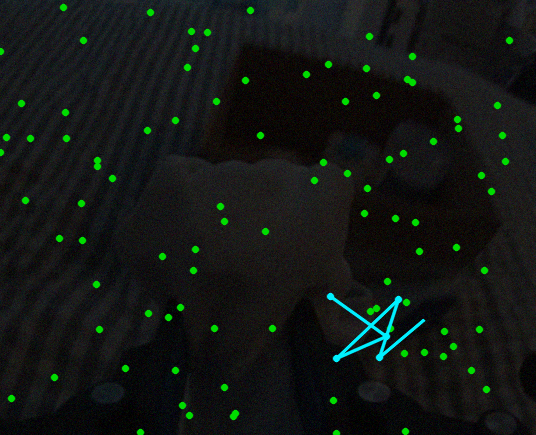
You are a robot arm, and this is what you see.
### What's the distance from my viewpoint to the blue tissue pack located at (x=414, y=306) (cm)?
28.9 centimeters.

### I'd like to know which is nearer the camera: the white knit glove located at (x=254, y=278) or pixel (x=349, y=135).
The white knit glove located at (x=254, y=278).

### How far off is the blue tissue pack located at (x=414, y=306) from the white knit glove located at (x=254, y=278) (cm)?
22.1 centimeters.

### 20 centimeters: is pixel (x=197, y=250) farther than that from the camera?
No.

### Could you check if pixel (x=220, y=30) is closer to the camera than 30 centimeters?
No.

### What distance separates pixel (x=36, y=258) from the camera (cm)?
28.0 centimeters.

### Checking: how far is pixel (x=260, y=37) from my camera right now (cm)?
60.5 centimeters.

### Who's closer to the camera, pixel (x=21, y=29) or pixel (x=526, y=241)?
Pixel (x=526, y=241).

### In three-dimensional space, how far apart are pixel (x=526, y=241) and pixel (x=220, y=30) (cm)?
50.9 centimeters.

